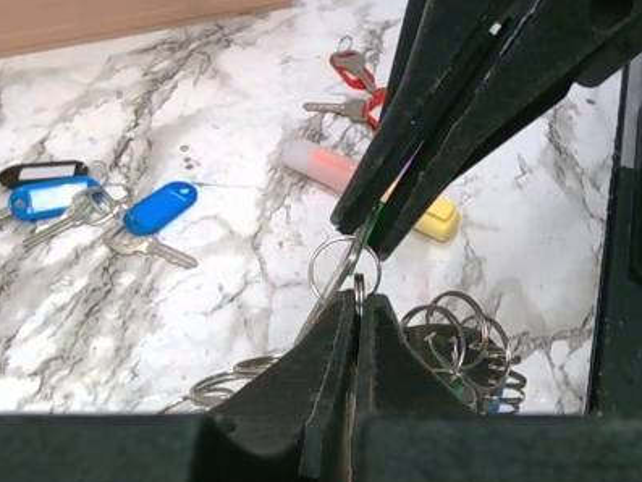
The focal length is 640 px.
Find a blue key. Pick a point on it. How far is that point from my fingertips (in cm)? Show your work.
Where the fingertips would meet: at (361, 308), depth ≈ 14.9 cm
Blue key: at (156, 211), depth ≈ 36.3 cm
Forward = object depth − fingertip depth = 36.3 − 14.9 = 21.4 cm
Right of the fingertips ≈ -12.8 cm
Down from the fingertips ≈ -2.8 cm
Distance = √(forward² + right² + down²) = √(21.4² + (-12.8)² + (-2.8)²) = 25.1 cm
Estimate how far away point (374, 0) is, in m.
0.570
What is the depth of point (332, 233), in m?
0.375
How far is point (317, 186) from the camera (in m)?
0.400
